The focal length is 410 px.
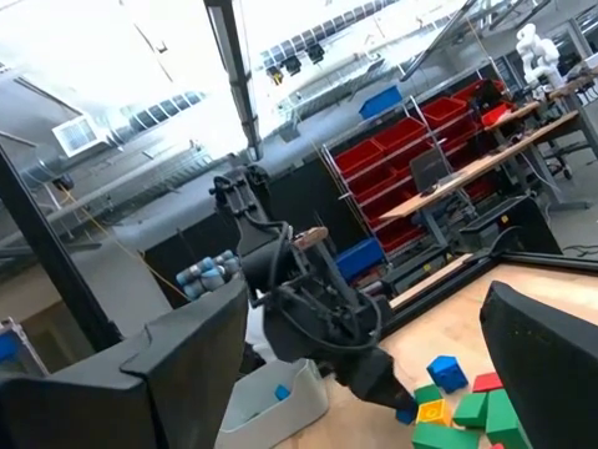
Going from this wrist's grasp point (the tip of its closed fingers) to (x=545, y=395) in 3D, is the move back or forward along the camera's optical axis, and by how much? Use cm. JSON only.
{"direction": "back", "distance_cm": 3.2}

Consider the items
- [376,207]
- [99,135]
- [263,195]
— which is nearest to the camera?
[263,195]

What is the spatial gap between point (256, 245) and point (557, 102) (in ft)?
12.757

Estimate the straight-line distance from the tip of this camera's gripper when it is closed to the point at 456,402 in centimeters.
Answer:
44.2

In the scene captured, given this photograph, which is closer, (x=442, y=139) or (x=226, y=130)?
(x=442, y=139)

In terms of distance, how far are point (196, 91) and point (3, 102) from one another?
1.481 metres

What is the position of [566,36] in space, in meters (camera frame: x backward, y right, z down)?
(-4.451, 3.134, -2.203)

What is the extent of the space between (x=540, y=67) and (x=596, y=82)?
73.5 centimetres

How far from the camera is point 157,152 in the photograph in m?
4.686

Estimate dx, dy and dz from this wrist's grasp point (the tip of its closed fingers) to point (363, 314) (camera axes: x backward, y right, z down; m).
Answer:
(-0.393, 0.062, 0.095)

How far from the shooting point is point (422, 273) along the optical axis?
244.8 centimetres

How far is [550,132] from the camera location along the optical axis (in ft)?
10.842

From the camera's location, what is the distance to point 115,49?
333.8 cm

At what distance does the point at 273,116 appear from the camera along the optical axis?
487.1cm

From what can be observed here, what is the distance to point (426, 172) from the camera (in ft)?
11.807

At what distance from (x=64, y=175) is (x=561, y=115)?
188.29 inches

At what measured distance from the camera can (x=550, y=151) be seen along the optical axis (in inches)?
149.79

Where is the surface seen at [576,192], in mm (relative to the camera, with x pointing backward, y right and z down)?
(-3633, 2657, -305)

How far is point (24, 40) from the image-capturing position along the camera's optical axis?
2.864m

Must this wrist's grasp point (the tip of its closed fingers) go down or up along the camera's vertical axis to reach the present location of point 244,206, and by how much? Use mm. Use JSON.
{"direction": "up", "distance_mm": 45}

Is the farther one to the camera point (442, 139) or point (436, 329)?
point (442, 139)

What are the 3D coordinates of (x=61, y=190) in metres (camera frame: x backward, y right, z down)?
(-4.293, -2.418, -0.349)

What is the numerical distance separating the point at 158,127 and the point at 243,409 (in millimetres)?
3966

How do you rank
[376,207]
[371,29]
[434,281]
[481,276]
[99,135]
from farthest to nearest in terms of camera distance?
1. [371,29]
2. [376,207]
3. [99,135]
4. [434,281]
5. [481,276]

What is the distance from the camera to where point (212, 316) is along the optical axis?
82 mm

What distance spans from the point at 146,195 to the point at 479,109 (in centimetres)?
395.9

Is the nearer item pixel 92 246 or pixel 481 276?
pixel 481 276
